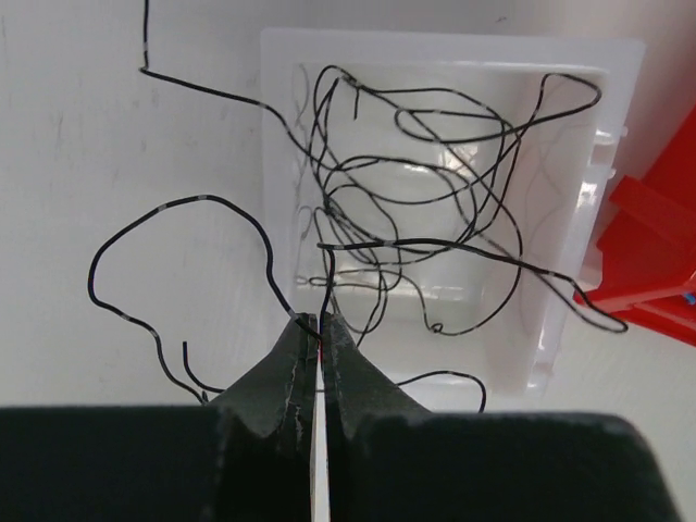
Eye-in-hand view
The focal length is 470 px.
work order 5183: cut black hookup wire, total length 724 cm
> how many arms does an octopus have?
an octopus has eight arms.
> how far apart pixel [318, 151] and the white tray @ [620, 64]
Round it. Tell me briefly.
Somewhere around 14 centimeters.
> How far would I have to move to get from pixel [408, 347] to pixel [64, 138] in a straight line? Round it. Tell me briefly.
23 centimeters or so.
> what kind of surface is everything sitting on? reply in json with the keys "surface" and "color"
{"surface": "flat tabletop or similar", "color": "white"}
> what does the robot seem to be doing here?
it seems to be picking up or sorting out a tangle of thin black wire or cord.
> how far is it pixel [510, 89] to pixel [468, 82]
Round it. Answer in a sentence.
I'd say 2 centimeters.
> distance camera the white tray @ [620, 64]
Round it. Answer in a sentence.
I'd say 14 centimeters.
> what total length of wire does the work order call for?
the work order calls for 724 cm of wire.
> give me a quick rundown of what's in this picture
a dark two-fingered gripper is holding part of a tangled black cord over a white plastic tray, with something red off to the right.
